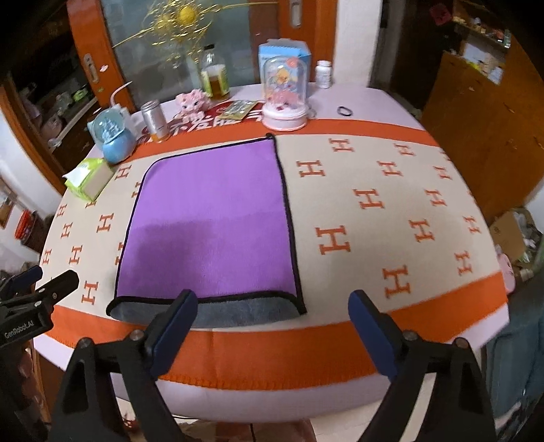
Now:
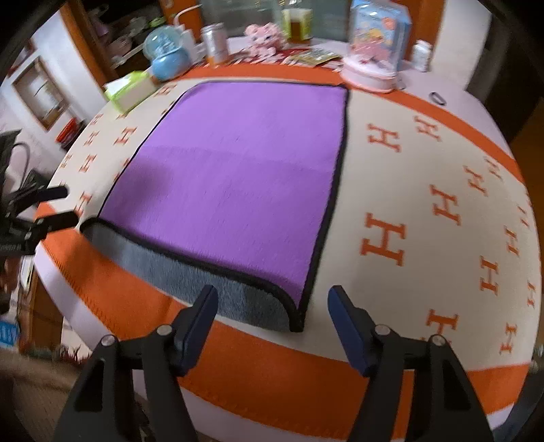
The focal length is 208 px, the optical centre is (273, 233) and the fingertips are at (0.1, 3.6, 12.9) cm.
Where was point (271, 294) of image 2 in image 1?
[279, 297]
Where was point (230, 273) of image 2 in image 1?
[248, 295]
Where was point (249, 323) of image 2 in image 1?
[273, 320]
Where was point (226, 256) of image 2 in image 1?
[240, 287]
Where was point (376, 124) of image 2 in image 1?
[302, 160]
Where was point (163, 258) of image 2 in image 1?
[200, 305]
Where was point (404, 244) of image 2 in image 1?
[347, 237]
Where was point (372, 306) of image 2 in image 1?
[341, 280]
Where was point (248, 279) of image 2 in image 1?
[261, 294]
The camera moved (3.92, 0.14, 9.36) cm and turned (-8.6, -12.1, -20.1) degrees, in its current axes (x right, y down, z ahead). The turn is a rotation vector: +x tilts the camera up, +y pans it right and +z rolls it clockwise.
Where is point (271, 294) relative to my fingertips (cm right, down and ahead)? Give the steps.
In image 1: (279, 297)
Lens distortion: small
Corrected for the turn = (279, 297) rotated by (8.6, 12.1, 20.1) degrees = (305, 271)
Shift in x = 305 − 271 = 34 px
Pixels from centre = 305 − 273 = 32 px
Depth = (focal length × move right − pixels from centre × move ahead) ÷ shift = (208 × 3.92 − 32 × 9.36) ÷ 34 = (815.36 − 299.52) ÷ 34 = 515.84 ÷ 34 = 15.2 cm
Right of the camera = (x − centre x) × depth ÷ focal length = (271 − 273) × 15.2 ÷ 208 = -0.1 cm
Down from the camera = (y − centre y) × depth ÷ focal length = (294 − 233) × 15.2 ÷ 208 = 4.5 cm
Offset = (right, down, depth) − fingertips = (-0.1, 4.5, 15.2) − (0.1, 3.6, 12.9) = (-0.2, 0.9, 2.3) cm
Between the fingers? no
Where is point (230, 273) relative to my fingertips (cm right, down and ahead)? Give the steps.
In image 1: (248, 295)
Lens distortion: small
Corrected for the turn = (248, 295) rotated by (8.6, 12.1, 20.1) degrees = (278, 258)
Shift in x = 278 − 230 = 48 px
Pixels from centre = 278 − 273 = 5 px
Depth = (focal length × move right − pixels from centre × move ahead) ÷ shift = (208 × 3.92 − 5 × 9.36) ÷ 48 = (815.36 − 46.8) ÷ 48 = 768.56 ÷ 48 = 16.0 cm
Right of the camera ≈ -3.4 cm
Down from the camera ≈ 3.2 cm
Offset = (right, down, depth) − fingertips = (-3.4, 3.2, 16.0) − (0.1, 3.6, 12.9) = (-3.5, -0.4, 3.1) cm
Between the fingers? no
